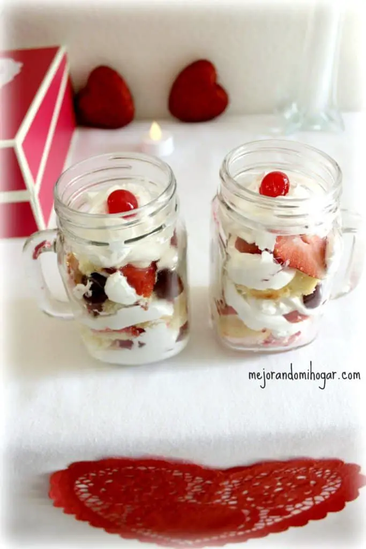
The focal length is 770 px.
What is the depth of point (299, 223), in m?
0.453
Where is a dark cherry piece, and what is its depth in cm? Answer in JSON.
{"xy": [96, 288], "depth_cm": 45.7}
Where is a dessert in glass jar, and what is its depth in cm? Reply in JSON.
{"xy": [277, 245], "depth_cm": 45.1}
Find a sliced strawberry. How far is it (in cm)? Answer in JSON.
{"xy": [302, 253], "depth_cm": 45.3}
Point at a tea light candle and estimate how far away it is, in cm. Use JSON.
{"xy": [157, 141], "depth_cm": 72.3}
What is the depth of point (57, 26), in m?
0.732
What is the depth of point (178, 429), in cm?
48.3
